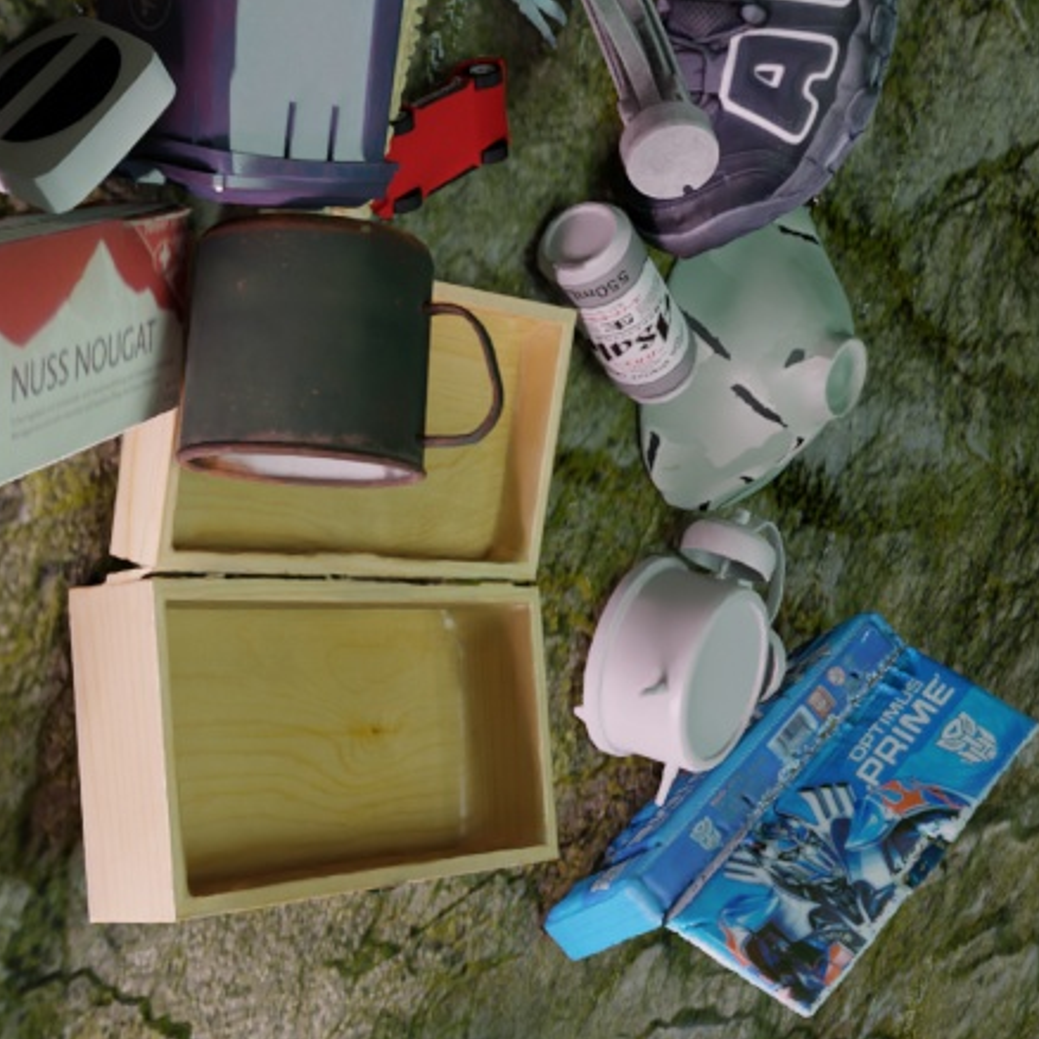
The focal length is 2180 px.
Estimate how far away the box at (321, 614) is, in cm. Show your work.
Edge pixels: (433, 287), (433, 880)
Physical size ≈ 23.7 cm
Apparent size = 880 - 287 = 593 px
Depth = focal length * physical size / apparent size = 2180 * 23.7 / 593 = 87.1 cm
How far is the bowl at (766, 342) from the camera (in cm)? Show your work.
Edge pixels: (641, 442), (867, 347)
Physical size ≈ 12.3 cm
Apparent size = sqrt((867 - 641)^2 + (442 - 347)^2) = 245 px
Depth = focal length * physical size / apparent size = 2180 * 12.3 / 245 = 109.4 cm
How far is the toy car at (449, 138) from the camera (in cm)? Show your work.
Edge pixels: (501, 60), (377, 216)
Physical size ≈ 7.9 cm
Apparent size = sqrt((501 - 377)^2 + (216 - 60)^2) = 199 px
Depth = focal length * physical size / apparent size = 2180 * 7.9 / 199 = 86.5 cm
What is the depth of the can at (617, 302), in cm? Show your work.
Edge pixels: (562, 211), (676, 392)
Physical size ≈ 9.7 cm
Apparent size = sqrt((676 - 562)^2 + (392 - 211)^2) = 214 px
Depth = focal length * physical size / apparent size = 2180 * 9.7 / 214 = 98.8 cm
